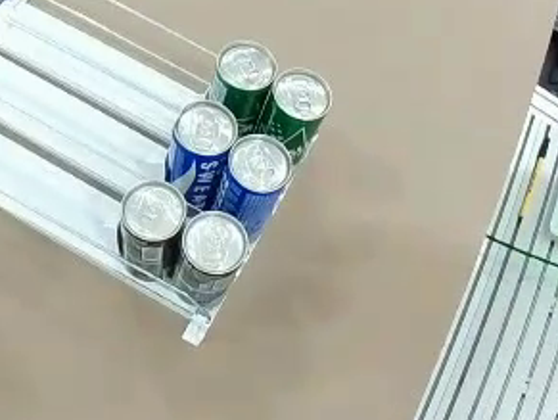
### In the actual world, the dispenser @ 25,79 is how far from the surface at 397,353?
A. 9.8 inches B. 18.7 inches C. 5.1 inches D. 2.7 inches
B

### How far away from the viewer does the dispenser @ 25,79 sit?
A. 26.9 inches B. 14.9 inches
A

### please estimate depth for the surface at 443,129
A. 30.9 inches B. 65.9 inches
A

